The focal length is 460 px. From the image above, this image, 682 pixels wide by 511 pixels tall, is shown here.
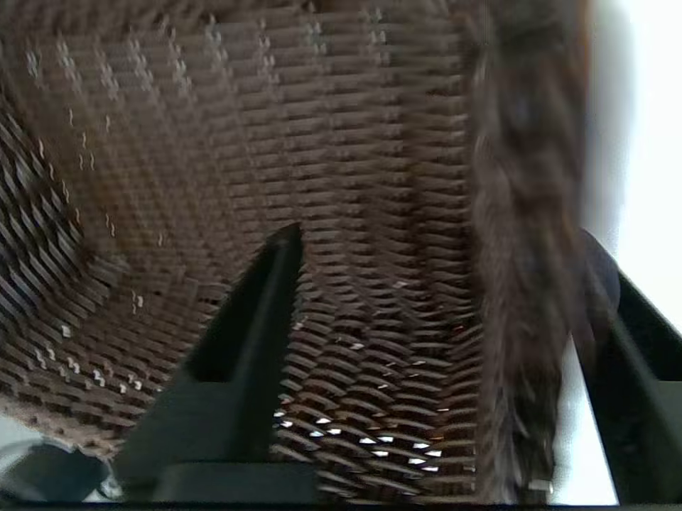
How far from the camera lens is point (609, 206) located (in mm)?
237

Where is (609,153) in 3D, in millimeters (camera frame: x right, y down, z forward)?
(140, -53, 226)

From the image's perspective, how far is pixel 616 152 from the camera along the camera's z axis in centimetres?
22.5

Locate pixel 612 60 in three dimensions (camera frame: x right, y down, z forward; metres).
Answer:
(0.131, -0.094, 0.210)

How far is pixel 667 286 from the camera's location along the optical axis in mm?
245

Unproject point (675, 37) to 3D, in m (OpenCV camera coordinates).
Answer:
(0.155, -0.101, 0.198)

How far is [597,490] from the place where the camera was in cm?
28.8

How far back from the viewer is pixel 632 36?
20.3cm

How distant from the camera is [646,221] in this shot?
23.6 centimetres

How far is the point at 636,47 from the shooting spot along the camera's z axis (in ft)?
0.67

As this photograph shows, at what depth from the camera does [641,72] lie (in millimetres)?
208

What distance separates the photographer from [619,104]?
0.22 meters
